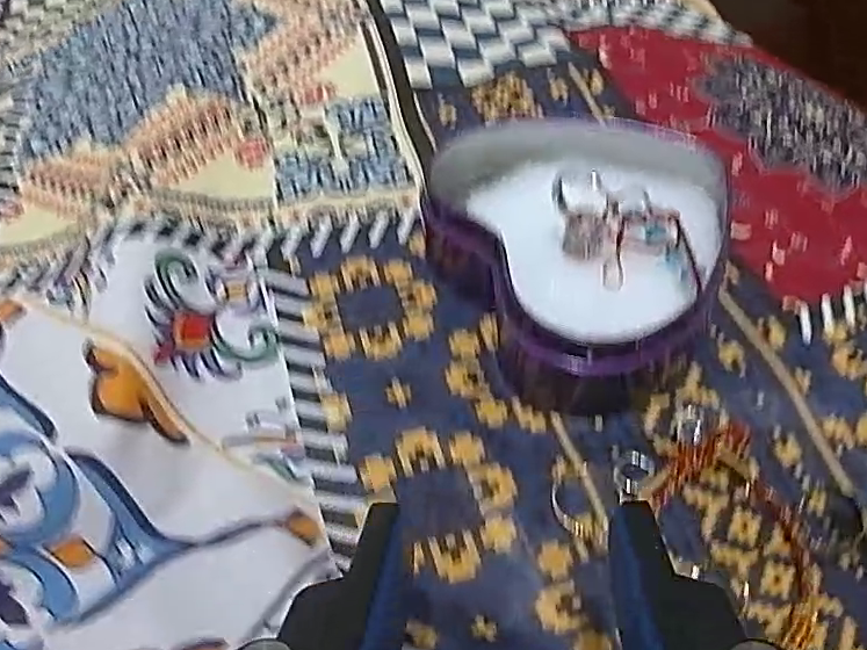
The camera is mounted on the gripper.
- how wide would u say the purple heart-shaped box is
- about 9.1 cm
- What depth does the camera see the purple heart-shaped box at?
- about 18.8 cm
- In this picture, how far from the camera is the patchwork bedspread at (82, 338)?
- about 17.5 cm
